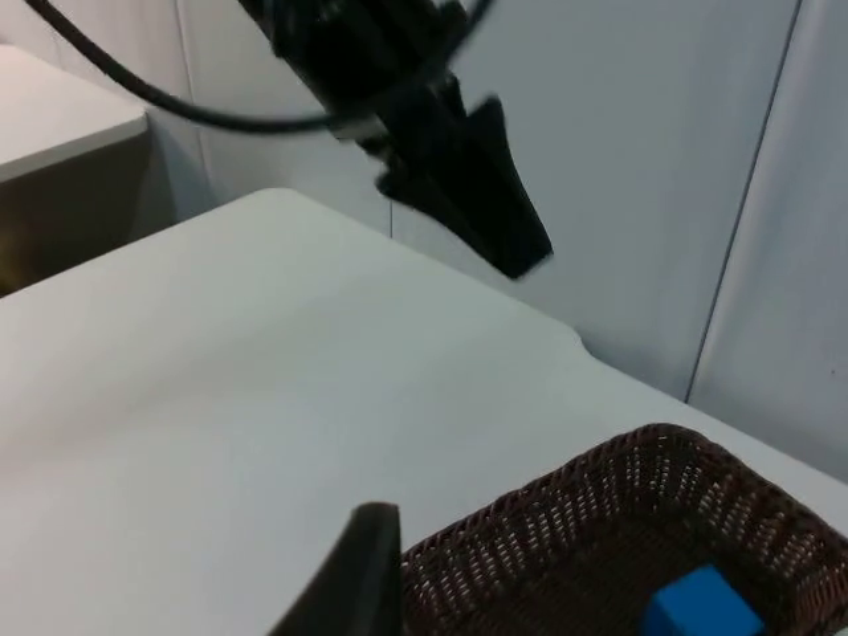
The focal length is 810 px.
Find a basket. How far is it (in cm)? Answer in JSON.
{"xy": [530, 531], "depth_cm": 57.9}
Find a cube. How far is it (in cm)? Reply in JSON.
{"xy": [701, 611], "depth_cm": 50.2}
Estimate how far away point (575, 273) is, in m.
0.806
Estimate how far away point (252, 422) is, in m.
0.728
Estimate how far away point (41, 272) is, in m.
1.459
